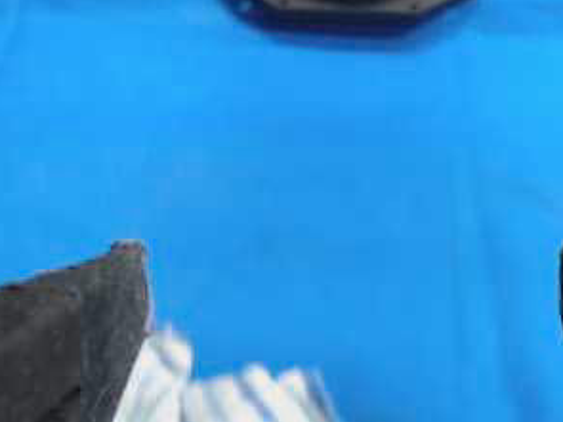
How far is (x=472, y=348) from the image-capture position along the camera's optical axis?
0.541 metres

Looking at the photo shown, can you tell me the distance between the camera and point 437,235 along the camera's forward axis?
0.600 metres

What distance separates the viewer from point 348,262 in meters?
0.584

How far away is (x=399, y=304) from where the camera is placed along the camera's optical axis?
562 millimetres

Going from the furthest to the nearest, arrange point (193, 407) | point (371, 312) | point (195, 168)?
1. point (195, 168)
2. point (371, 312)
3. point (193, 407)

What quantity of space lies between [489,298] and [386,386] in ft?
0.248

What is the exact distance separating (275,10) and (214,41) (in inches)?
1.64

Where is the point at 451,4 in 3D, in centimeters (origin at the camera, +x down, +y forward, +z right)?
(-12.8, 75.1, 10.5)

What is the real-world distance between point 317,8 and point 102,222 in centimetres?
21.2

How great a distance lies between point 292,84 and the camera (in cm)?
70.3

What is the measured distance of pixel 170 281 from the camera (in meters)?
0.573

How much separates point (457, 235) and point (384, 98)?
0.406 feet

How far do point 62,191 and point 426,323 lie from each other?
20.4 cm

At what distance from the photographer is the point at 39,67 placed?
714mm

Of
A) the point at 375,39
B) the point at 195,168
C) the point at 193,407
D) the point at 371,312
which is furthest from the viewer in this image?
the point at 375,39

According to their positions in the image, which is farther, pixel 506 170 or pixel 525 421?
pixel 506 170

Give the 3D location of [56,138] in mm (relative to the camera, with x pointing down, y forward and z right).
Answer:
(-39, 662, -121)

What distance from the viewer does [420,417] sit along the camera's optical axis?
19.99 inches

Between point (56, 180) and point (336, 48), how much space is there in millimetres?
197

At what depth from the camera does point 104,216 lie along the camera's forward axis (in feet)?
2.010

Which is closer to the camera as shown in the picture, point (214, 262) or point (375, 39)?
point (214, 262)

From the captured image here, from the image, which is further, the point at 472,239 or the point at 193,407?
the point at 472,239

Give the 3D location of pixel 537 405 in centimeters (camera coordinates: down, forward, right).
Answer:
(8.3, 51.3, 10.9)
